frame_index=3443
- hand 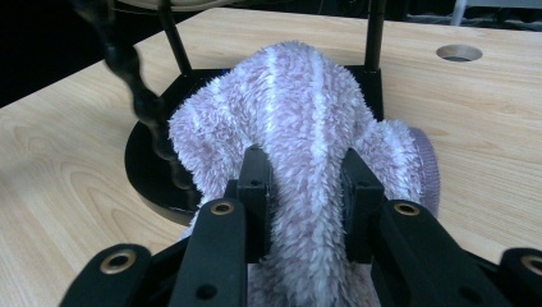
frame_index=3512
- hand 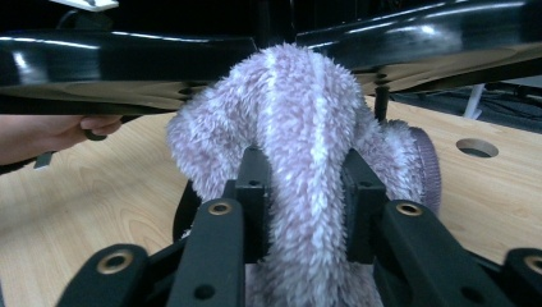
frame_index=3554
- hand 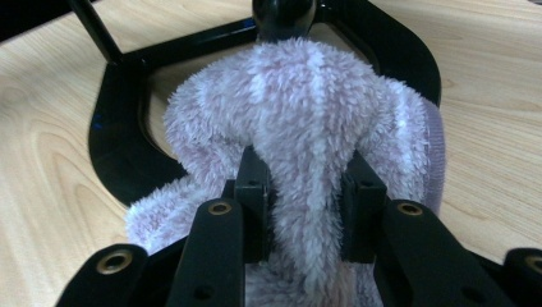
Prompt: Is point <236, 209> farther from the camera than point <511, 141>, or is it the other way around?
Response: The more distant is point <511, 141>.

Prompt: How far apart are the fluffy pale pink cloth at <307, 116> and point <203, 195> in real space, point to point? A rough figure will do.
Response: Roughly 6 cm.

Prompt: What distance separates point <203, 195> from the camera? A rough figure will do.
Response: It's about 12 cm away.

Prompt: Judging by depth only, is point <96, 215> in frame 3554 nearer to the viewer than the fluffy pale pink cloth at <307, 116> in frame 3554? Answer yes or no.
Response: No.

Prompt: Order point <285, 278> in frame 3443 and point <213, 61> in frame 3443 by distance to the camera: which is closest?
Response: Point <285, 278> in frame 3443 is in front.

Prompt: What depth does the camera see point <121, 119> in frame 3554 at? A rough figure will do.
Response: 22 cm, roughly.

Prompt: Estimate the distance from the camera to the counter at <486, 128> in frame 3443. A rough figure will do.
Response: The counter at <486, 128> in frame 3443 sits about 25 cm away.

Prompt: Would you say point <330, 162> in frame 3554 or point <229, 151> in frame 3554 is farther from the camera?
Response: Point <229, 151> in frame 3554 sits farther back.

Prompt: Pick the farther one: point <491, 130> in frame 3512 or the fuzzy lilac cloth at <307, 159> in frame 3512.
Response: Point <491, 130> in frame 3512 lies farther out.

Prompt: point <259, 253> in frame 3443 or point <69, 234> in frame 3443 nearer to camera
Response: Pretty sure it's point <259, 253> in frame 3443.

